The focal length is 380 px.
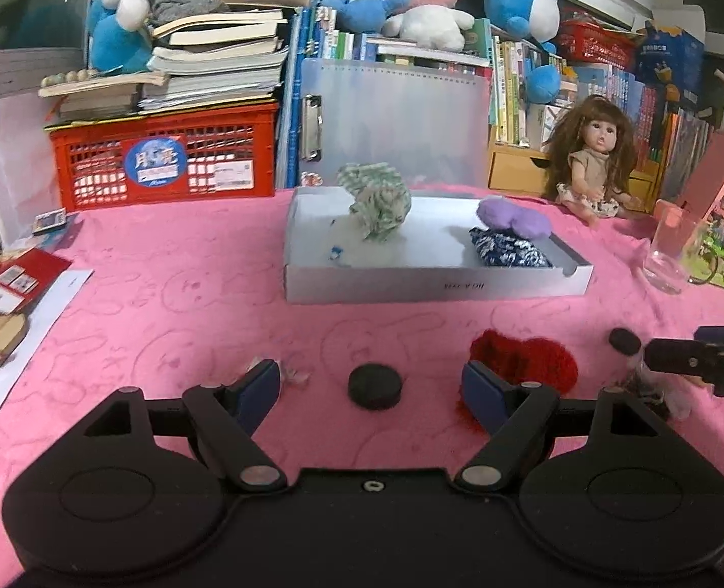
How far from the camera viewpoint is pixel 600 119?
0.534 meters

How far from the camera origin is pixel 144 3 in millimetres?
369

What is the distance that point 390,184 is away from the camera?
0.333 m

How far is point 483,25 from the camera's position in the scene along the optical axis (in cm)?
53.3

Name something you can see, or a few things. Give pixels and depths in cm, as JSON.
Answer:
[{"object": "black round disc", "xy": [375, 386], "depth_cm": 22.3}, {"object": "pink cloth", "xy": [172, 300], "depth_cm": 30.0}, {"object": "white shallow box", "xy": [435, 287], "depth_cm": 31.4}, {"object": "smaller dark disc", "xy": [624, 339], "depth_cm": 27.7}, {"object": "red crate", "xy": [167, 163], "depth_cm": 49.9}]

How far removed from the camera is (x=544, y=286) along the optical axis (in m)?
0.335

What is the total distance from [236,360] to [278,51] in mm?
459

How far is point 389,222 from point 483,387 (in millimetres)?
228

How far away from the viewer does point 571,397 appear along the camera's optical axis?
230mm

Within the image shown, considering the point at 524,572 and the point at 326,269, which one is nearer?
the point at 524,572

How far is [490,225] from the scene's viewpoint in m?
0.375

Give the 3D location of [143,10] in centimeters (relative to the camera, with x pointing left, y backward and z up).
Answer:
(33.7, -37.4, 42.0)

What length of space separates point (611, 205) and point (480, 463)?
2.453 feet

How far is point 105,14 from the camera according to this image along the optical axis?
37.0 cm

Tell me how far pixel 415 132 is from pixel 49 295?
0.556 metres

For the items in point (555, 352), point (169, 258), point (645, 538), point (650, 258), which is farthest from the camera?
point (650, 258)

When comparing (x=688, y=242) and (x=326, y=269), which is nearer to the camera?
(x=326, y=269)

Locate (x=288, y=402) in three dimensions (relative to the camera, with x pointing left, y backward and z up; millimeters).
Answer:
(45, -220, -66)
